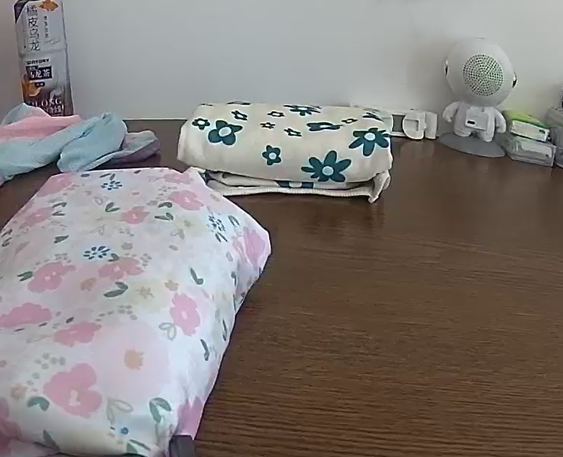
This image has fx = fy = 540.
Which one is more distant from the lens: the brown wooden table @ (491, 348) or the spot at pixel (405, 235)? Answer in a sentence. The spot at pixel (405, 235) is farther.
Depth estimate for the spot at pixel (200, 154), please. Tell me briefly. Around 42.2 cm.
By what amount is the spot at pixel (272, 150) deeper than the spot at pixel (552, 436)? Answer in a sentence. The spot at pixel (272, 150) sits 21.9 cm further back.
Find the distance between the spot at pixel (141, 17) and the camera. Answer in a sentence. The spot at pixel (141, 17) sits about 65.1 cm away.
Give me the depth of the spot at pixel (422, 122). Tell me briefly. About 63.5 cm.
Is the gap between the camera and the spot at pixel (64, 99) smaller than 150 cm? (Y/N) Y
